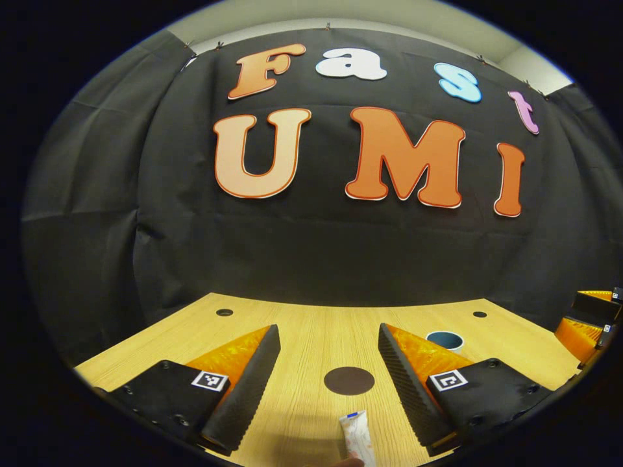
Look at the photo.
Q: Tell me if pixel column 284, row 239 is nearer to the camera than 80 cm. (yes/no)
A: Yes
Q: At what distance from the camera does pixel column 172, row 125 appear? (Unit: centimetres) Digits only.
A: 51.7
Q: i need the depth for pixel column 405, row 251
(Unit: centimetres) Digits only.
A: 57.2
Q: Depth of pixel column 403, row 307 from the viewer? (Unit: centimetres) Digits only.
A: 51.5
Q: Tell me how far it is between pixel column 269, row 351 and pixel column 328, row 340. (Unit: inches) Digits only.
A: 12.0
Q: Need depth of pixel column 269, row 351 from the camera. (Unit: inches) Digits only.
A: 4.2
